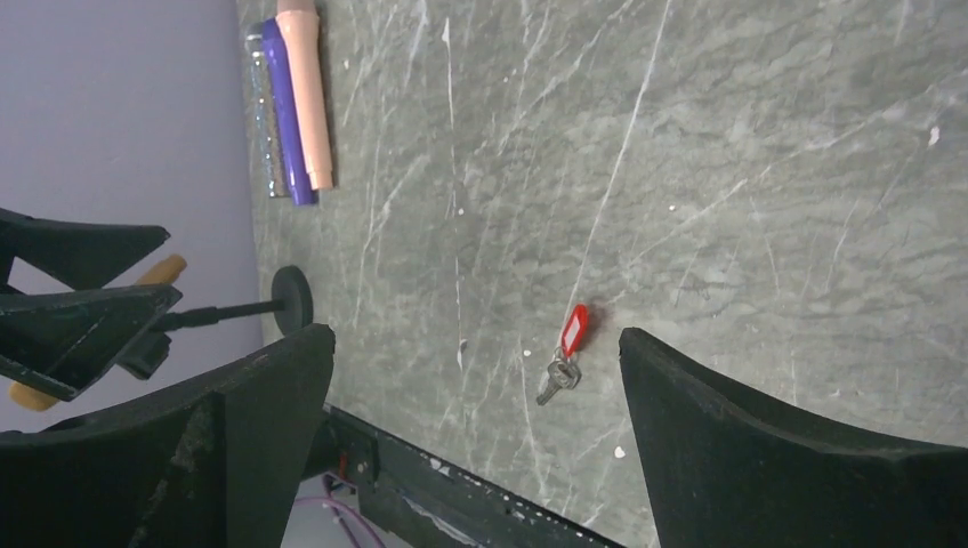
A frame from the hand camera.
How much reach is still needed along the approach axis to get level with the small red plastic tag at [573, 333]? I'd say 12.1 centimetres.
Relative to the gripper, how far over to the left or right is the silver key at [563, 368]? That's 6.1 centimetres right.
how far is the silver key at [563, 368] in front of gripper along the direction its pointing 11.1 centimetres.
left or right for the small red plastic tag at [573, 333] Hmm, right.
